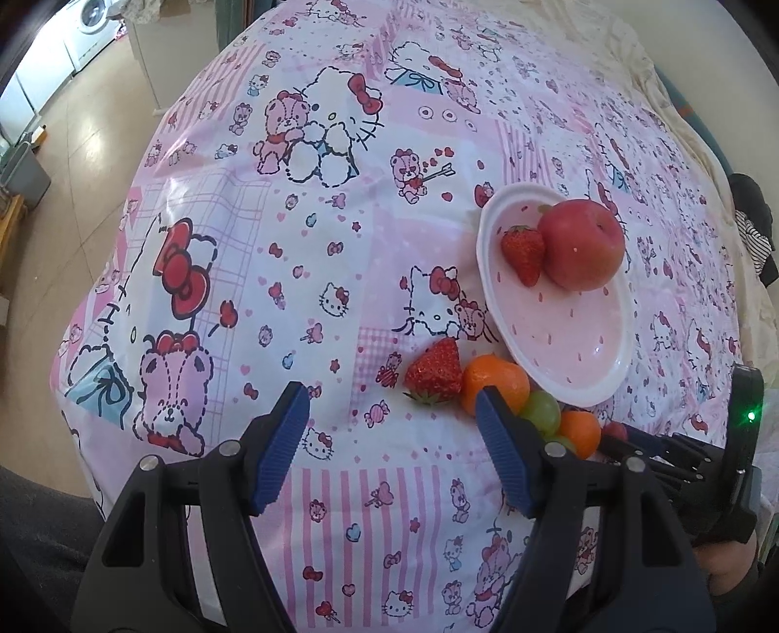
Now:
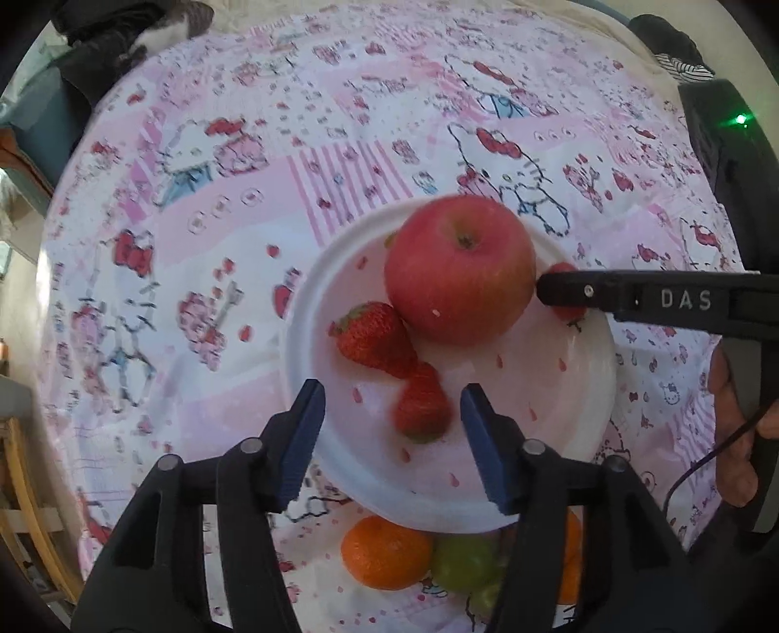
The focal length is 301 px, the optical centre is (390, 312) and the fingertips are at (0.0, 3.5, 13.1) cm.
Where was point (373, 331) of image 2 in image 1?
[537, 240]
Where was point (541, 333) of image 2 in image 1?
[596, 313]
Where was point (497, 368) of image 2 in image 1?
[569, 316]
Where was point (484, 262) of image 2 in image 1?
[607, 239]
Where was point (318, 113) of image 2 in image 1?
[513, 105]
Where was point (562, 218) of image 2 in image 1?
[627, 263]
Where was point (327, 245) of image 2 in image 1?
[510, 185]
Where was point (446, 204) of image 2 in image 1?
[593, 204]
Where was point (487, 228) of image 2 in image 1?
[611, 227]
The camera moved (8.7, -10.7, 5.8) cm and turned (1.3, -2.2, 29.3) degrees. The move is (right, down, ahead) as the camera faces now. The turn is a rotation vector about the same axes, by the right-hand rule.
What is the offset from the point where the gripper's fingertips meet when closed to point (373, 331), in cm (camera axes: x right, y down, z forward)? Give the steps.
In image 1: (537, 240)
Lens distortion: too large to triangulate
Estimated depth ~ 14.8 cm
Right of the camera = (x - centre x) * depth / focal length = (373 - 390) * 14.8 / 301 = -0.8 cm
Down from the camera = (y - centre y) * depth / focal length = (331 - 312) * 14.8 / 301 = 0.9 cm
From the fingertips = (right, down, depth) - fingertips = (-0.8, 0.9, 14.8) - (0.0, 3.5, 13.1) = (-0.8, -2.6, 1.7) cm
Between the fingers? no
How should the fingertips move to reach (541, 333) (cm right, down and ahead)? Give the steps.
In image 1: (596, 313)
Lens distortion: too large to triangulate
Estimated depth ~ 18.1 cm
Right of the camera ~ 10.0 cm
Down from the camera ~ 1.4 cm
From the fingertips = (right, down, depth) - fingertips = (10.0, 1.4, 18.1) - (0.0, 3.5, 13.1) = (10.0, -2.1, 5.0) cm
Between the fingers? no
